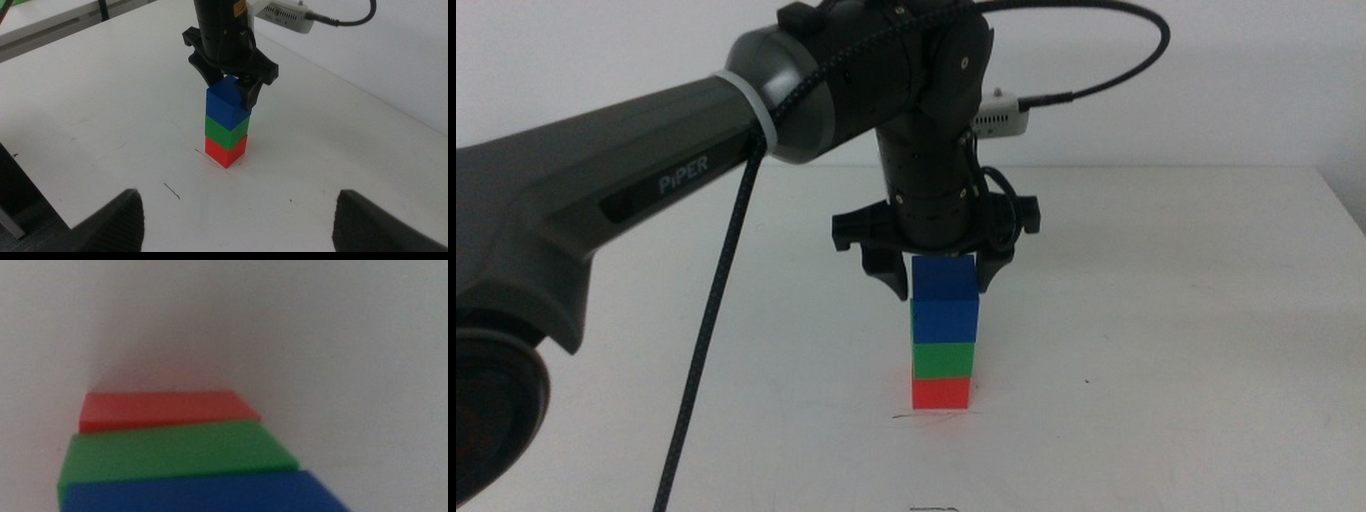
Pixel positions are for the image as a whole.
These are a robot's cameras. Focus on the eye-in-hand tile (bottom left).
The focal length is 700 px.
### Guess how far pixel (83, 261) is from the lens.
About 22.5 centimeters

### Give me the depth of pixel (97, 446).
About 19.1 centimeters

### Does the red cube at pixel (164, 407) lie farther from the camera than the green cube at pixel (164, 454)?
Yes

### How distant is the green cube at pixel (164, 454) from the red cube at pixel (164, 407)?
About 4.2 centimeters

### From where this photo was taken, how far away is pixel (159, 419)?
About 21.2 centimeters

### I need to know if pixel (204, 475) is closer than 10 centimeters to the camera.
No

